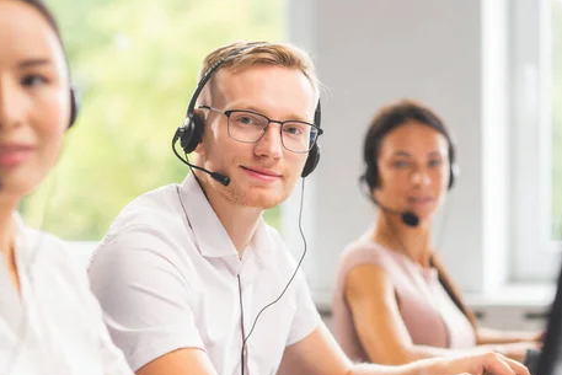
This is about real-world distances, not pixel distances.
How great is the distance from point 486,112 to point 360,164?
457 mm

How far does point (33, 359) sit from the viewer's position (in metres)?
0.96

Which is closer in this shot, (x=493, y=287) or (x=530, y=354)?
(x=530, y=354)

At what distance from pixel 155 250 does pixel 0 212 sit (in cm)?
46

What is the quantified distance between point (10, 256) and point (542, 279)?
9.45 ft

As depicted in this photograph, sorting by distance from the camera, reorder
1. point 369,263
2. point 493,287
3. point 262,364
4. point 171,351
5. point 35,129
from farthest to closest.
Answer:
point 493,287 > point 369,263 > point 262,364 > point 171,351 > point 35,129

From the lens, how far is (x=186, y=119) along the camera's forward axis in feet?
5.22

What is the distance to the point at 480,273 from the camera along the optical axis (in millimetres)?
3245

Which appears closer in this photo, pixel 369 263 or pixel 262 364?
pixel 262 364

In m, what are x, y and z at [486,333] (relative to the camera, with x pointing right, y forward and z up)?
(0.55, 2.57, -0.39)

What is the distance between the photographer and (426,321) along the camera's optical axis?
7.99 ft

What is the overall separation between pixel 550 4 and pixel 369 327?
6.00ft

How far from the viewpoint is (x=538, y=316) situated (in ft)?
10.1

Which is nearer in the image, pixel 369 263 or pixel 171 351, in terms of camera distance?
pixel 171 351

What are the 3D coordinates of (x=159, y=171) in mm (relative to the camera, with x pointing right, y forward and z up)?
(-466, 3652, 61)

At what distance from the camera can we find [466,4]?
3241mm

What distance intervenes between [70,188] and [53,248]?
2.62 meters

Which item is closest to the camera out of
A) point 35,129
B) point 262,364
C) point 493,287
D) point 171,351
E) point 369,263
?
point 35,129

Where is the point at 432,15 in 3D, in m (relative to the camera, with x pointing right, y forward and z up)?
(0.51, 3.26, 0.58)

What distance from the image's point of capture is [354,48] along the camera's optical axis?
3.27m

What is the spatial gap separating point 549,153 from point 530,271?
45 centimetres

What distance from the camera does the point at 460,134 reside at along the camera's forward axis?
3.23 metres

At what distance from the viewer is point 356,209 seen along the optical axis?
129 inches
